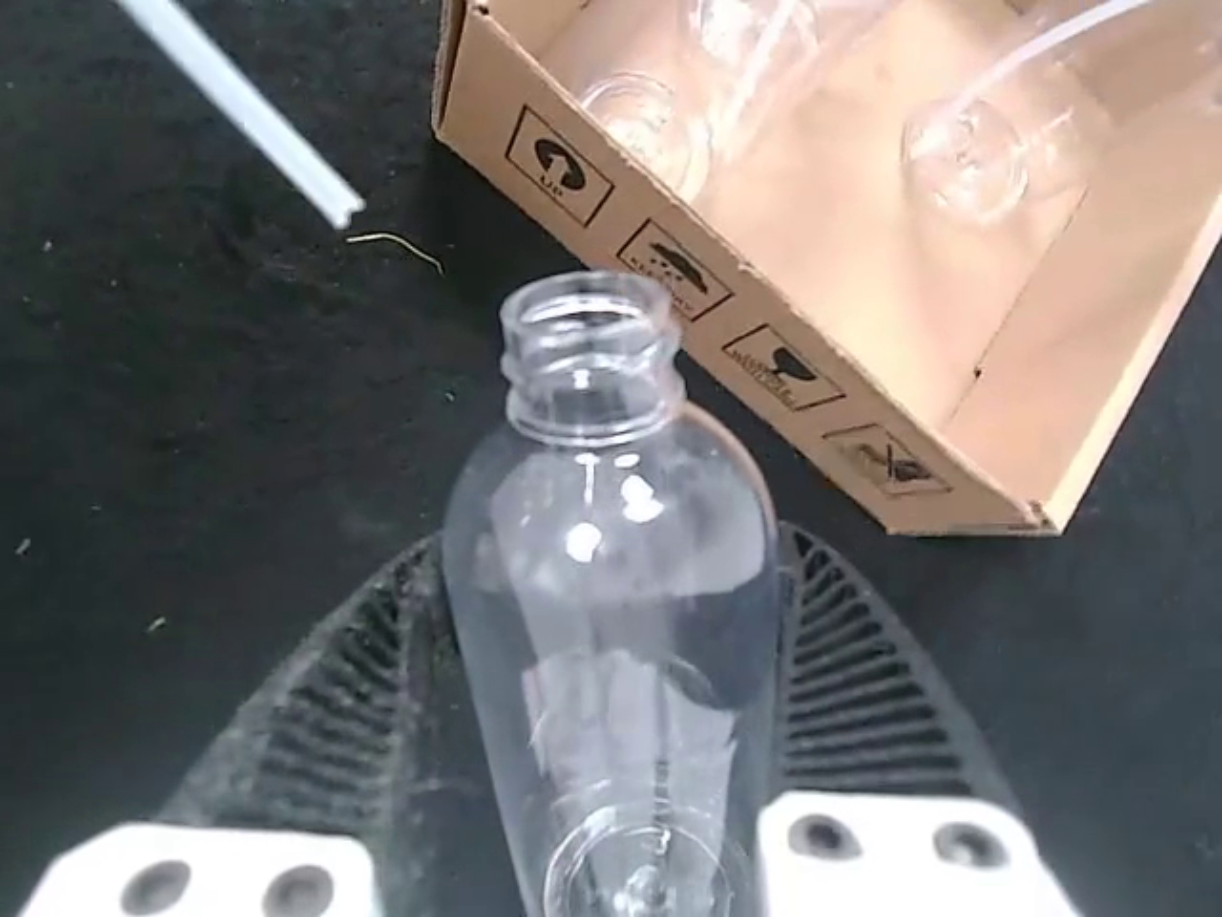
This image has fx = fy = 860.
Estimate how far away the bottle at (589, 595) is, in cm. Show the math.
True size: about 4.4 cm
Edges: (449, 595), (779, 595)
Apparent size = 779 - 449 = 330 px
Depth = focal length * true size / apparent size = 860 * 4.4 / 330 = 11.5 cm
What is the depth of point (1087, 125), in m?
0.260
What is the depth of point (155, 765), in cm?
17.5
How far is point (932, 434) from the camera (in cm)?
17.3
